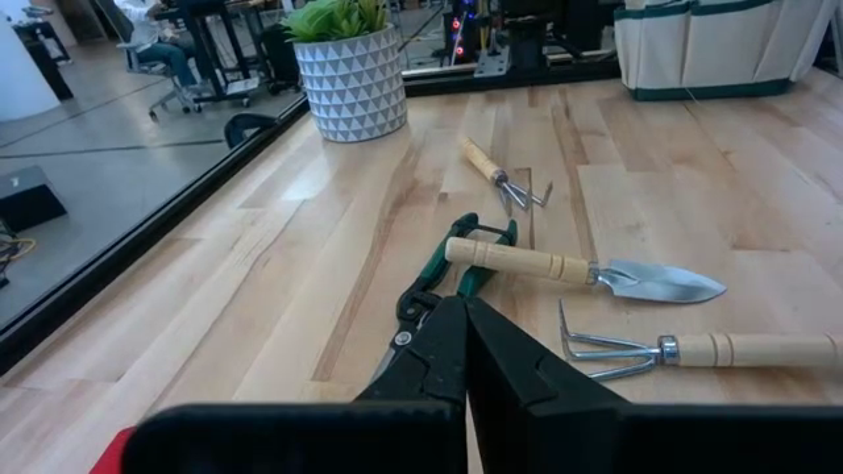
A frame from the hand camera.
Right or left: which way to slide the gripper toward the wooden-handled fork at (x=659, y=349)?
right

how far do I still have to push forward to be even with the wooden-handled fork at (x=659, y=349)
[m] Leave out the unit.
0.099

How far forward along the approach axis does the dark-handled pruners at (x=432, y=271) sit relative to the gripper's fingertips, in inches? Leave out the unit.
7.1

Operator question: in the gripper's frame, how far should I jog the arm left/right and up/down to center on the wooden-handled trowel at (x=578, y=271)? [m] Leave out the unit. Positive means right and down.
0.087, 0.056

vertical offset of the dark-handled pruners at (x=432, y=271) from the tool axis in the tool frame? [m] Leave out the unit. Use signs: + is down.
0.068

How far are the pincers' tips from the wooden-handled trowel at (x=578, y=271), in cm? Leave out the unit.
18.5

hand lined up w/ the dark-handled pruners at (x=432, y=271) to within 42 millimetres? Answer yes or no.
No.

